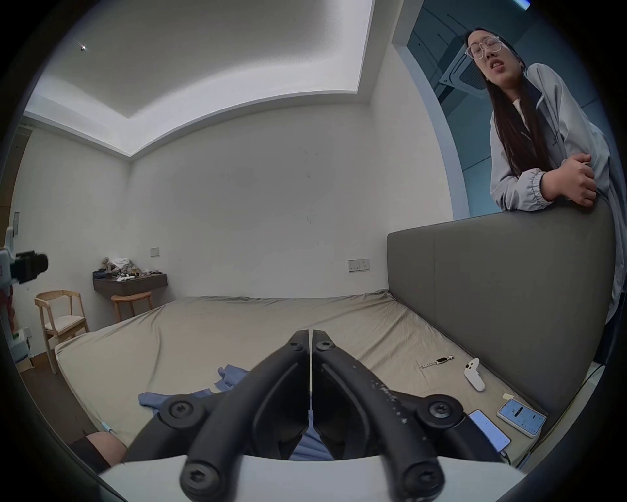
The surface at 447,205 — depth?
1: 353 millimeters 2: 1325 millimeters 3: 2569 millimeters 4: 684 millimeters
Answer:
4
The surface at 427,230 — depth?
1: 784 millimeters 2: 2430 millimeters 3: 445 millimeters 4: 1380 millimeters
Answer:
1
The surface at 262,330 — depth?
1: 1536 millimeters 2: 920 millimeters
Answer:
2
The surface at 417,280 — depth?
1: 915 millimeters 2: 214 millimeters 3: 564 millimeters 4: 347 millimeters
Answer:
1
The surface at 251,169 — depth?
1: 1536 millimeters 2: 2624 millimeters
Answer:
1
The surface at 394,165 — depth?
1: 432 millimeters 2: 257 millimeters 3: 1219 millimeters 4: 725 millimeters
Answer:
3
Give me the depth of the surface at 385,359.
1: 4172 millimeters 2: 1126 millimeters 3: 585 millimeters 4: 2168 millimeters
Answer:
3
